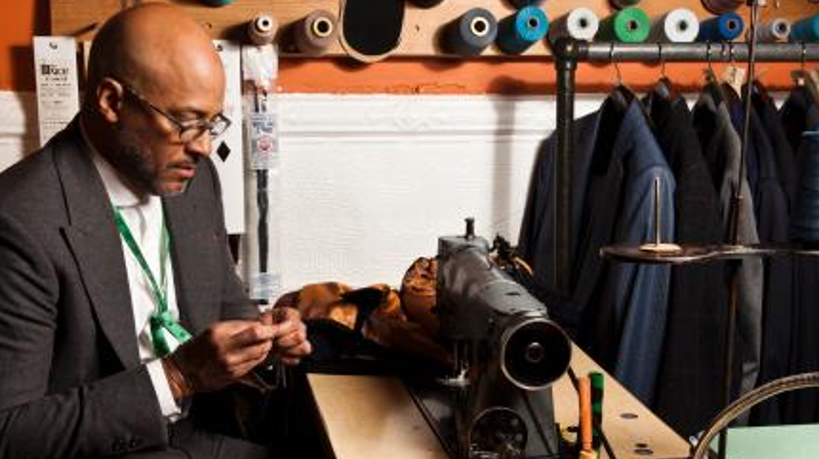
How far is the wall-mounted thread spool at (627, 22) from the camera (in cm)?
288.3
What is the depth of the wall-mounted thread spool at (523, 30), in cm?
284.4
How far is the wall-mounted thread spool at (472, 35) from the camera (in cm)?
284.0
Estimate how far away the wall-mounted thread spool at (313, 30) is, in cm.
276.8
